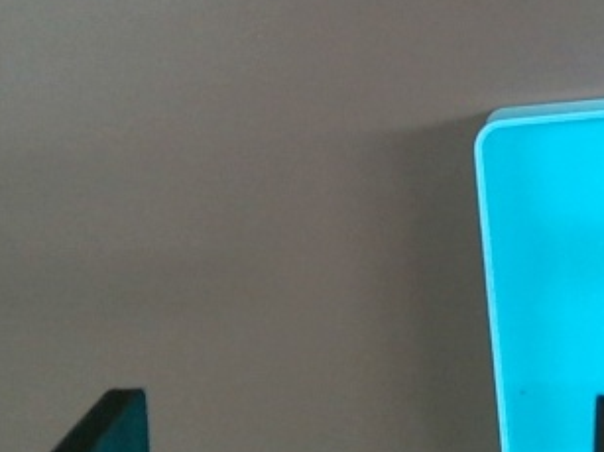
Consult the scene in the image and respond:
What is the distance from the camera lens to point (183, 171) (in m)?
0.519

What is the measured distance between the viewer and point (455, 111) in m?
0.472

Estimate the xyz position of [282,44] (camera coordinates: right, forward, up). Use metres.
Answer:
(-0.012, 0.481, 0.115)

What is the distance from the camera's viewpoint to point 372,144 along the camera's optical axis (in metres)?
0.489

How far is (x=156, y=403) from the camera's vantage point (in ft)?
1.887

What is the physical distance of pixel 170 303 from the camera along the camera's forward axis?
21.64 inches

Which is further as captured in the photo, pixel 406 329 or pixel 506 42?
pixel 406 329

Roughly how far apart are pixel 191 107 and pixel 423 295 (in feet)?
0.645

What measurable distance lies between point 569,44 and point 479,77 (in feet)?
0.197

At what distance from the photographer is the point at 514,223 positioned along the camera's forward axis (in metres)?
0.486

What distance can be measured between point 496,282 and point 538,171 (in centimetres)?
8.0

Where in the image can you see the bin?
(494,250)

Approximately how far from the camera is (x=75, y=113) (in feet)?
1.710

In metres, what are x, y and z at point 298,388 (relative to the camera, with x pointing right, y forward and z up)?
(-0.001, 0.551, -0.111)

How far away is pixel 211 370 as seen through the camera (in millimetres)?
559

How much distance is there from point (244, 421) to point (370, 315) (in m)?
0.121

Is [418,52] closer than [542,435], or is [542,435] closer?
[418,52]
